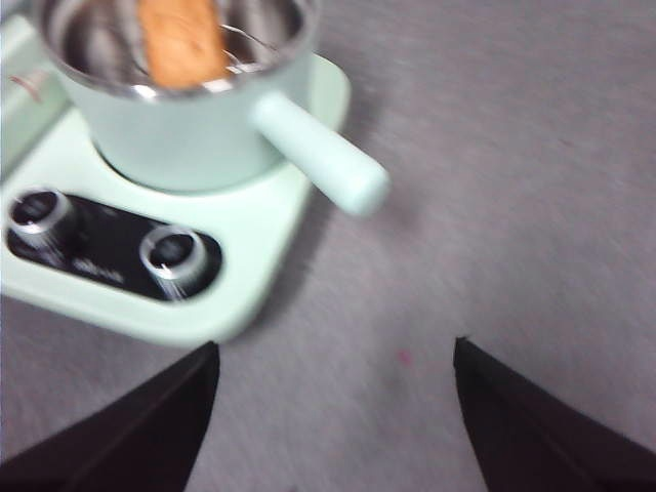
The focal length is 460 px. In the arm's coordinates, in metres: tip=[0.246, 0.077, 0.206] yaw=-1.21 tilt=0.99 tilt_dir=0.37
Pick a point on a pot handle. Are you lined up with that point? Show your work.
Pot handle: pixel (340, 169)
Spot straight below the gripper: (336, 478)
Gap right in the image ≈ 0.001 m
Gap up in the image ≈ 0.124 m
Image right, in the arm's axes = (cos(yaw), sin(yaw)) = (cos(-1.21), sin(-1.21)) = (0.353, -0.936)
Image up, in the arm's axes = (-sin(yaw), cos(yaw)) = (0.936, 0.353)
Move = gap right × image right + gap up × image up = 0.001 × (0.353, -0.936) + 0.124 × (0.936, 0.353) = (0.116, 0.043) m
Target = tip + move = (0.246, 0.077) + (0.116, 0.043) = (0.362, 0.120) m
Distance to move = √(0.116² + 0.043²) = 0.124 m
Lined up (within 0.02 m)? 0.124 ≥ 0.02, so no
